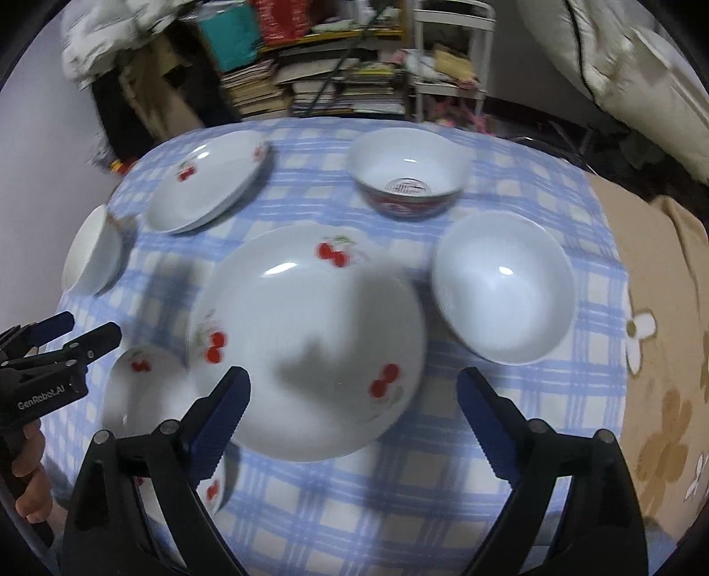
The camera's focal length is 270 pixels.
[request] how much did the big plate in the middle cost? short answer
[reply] Can't tell from the photo
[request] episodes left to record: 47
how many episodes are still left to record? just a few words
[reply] 47 episodes
[request] Between the plates at pixel column 306, row 341 and the spot at pixel column 485, row 367, how far is it? Answer in centimetres.
[reply] 14.4
[request] Checking: how far is the plates at pixel column 306, row 341 from my camera right now? Answer in centimetres.
[reply] 21.8
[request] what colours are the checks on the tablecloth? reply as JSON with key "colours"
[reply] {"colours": ["blue", "white"]}
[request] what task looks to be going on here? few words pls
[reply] Handling or sorting dishes
